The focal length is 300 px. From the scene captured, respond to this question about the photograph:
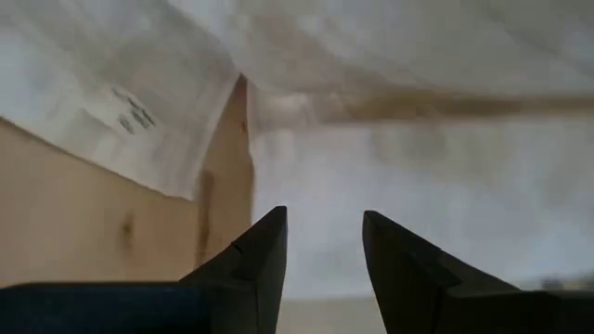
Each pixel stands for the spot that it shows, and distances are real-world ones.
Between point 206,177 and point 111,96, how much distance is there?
8.8 cm

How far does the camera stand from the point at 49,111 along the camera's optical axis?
0.584 ft

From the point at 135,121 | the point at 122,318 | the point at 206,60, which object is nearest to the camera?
the point at 122,318

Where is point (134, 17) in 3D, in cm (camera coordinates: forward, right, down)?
(23.2, -12.8, -11.9)

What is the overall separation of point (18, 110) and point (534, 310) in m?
0.233

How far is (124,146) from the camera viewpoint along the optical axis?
8.01 inches

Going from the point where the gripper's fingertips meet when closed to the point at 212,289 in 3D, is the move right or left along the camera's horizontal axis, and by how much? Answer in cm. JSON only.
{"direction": "left", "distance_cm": 2.1}

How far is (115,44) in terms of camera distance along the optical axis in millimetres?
217

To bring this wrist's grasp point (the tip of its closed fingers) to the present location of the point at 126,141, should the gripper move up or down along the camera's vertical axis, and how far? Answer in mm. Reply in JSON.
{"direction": "up", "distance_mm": 38}

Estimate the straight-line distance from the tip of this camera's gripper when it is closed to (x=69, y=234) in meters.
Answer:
0.153

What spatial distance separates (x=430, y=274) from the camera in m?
0.063

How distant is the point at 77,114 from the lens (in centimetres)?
18.8

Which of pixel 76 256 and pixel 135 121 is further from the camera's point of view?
pixel 135 121

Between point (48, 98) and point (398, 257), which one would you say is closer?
point (398, 257)

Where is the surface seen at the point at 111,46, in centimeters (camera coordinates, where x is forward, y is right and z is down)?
(21.4, -13.4, -8.8)

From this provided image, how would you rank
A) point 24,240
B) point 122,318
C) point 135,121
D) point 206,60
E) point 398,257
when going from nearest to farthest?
point 122,318 < point 398,257 < point 24,240 < point 135,121 < point 206,60

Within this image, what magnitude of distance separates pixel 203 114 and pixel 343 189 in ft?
0.452

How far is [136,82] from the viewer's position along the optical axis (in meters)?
0.223

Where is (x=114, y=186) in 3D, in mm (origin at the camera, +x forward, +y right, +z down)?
(191, -118, 11)

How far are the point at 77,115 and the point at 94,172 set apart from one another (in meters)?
0.038

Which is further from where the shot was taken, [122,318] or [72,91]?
[72,91]

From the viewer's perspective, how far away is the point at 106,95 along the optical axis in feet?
0.669

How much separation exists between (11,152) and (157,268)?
0.340ft

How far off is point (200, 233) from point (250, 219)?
0.050 metres

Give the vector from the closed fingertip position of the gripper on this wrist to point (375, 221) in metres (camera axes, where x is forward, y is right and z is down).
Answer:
(-0.015, 0.014, -0.002)

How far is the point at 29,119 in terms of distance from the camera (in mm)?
170

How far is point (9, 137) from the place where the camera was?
6.36 inches
